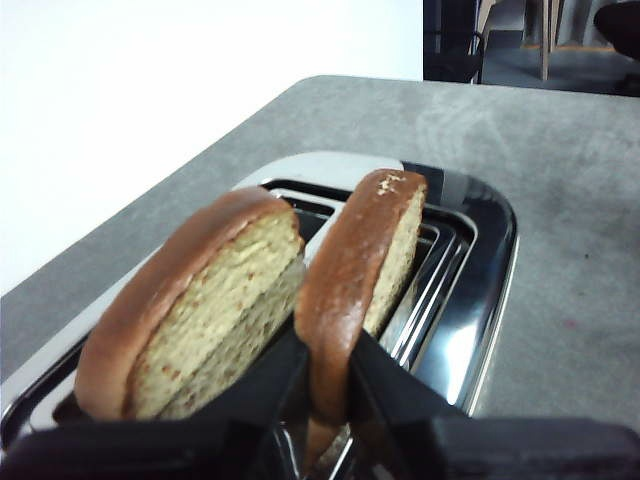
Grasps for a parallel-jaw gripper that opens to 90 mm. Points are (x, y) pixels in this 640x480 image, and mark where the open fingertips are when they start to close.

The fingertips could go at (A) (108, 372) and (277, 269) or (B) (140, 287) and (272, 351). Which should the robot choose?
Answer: B

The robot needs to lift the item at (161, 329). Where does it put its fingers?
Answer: [[36, 378], [277, 356]]

